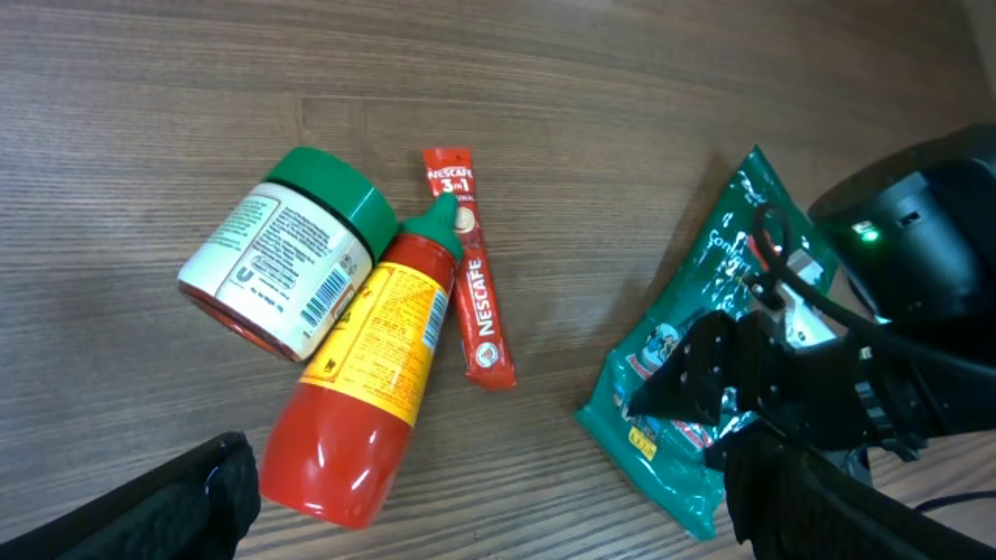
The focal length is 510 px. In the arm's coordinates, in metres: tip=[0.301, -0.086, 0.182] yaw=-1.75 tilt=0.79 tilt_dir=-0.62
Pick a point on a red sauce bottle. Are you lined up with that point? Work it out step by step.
Red sauce bottle: pixel (336, 445)
Where the gripper would land if lowered vertically: (367, 428)
Gap right in the picture: about -0.012 m
Gap up in the picture: about -0.007 m
Picture right, in the arm's axes = (cos(yaw), sin(yaw)) = (cos(-1.75), sin(-1.75)) = (-0.178, -0.984)
Picture up, in the arm's axes = (-sin(yaw), cos(yaw)) = (0.984, -0.178)
Move = gap right * picture right + gap up * picture up = -0.012 * (-0.178, -0.984) + (-0.007) * (0.984, -0.178) = (-0.005, 0.013) m
Target = tip + move = (0.301, -0.086) + (-0.005, 0.013) = (0.296, -0.073) m
Distance to move = sqrt((-0.005)^2 + 0.013^2) = 0.014 m
Lined up (within 0.02 m)? 0.014 < 0.02, so yes
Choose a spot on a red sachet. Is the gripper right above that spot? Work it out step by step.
Red sachet: pixel (447, 161)
Where the gripper would land if lowered vertically: (367, 428)
Gap right in the picture: about 0.045 m
Gap up in the picture: about 0.159 m
Picture right, in the arm's axes = (cos(yaw), sin(yaw)) = (cos(-1.75), sin(-1.75)) = (-0.178, -0.984)
Picture up, in the arm's axes = (-sin(yaw), cos(yaw)) = (0.984, -0.178)
Move = gap right * picture right + gap up * picture up = 0.045 * (-0.178, -0.984) + 0.159 * (0.984, -0.178) = (0.148, -0.073) m
Target = tip + move = (0.301, -0.086) + (0.148, -0.073) = (0.449, -0.159) m
Distance to move = sqrt(0.148^2 + (-0.073)^2) = 0.165 m
Lined up (within 0.02 m)? 0.165 >= 0.02, so no
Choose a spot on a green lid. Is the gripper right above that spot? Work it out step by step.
Green lid: pixel (308, 170)
Where the gripper would land if lowered vertically: (367, 428)
Gap right in the picture: about -0.035 m
Gap up in the picture: about 0.111 m
Picture right, in the arm's axes = (cos(yaw), sin(yaw)) = (cos(-1.75), sin(-1.75)) = (-0.178, -0.984)
Picture up, in the arm's axes = (-sin(yaw), cos(yaw)) = (0.984, -0.178)
Move = gap right * picture right + gap up * picture up = -0.035 * (-0.178, -0.984) + 0.111 * (0.984, -0.178) = (0.115, 0.015) m
Target = tip + move = (0.301, -0.086) + (0.115, 0.015) = (0.416, -0.071) m
Distance to move = sqrt(0.115^2 + 0.015^2) = 0.116 m
Lined up (within 0.02 m)? 0.116 >= 0.02, so no
